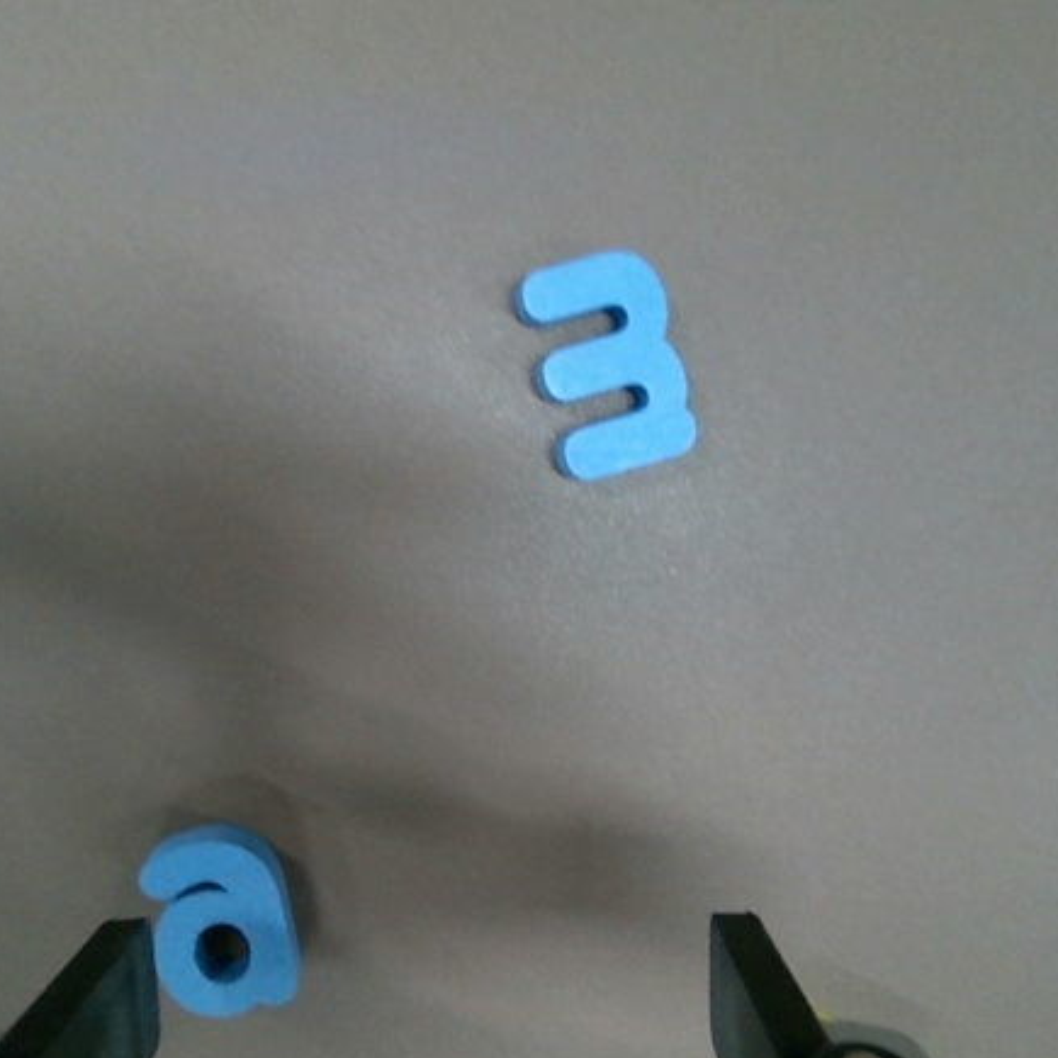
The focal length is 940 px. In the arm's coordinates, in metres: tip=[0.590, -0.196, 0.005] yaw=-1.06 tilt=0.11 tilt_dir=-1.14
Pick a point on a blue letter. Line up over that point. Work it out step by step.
Blue letter: pixel (220, 920)
Going straight down, the gripper lands at: (432, 905)
Gap right in the picture ≈ -0.037 m
Gap up in the picture ≈ 0.003 m
Picture right, in the arm's axes = (cos(yaw), sin(yaw)) = (cos(-1.06), sin(-1.06)) = (0.489, -0.872)
Picture up, in the arm's axes = (-sin(yaw), cos(yaw)) = (0.872, 0.489)
Move = gap right × picture right + gap up × picture up = -0.037 × (0.489, -0.872) + 0.003 × (0.872, 0.489) = (-0.015, 0.034) m
New position = tip + move = (0.590, -0.196) + (-0.015, 0.034) = (0.575, -0.162) m
Length of the move = √((-0.015)² + 0.034²) = 0.037 m
Lined up to begin with (within 0.02 m)? 0.037 ≥ 0.02, so no
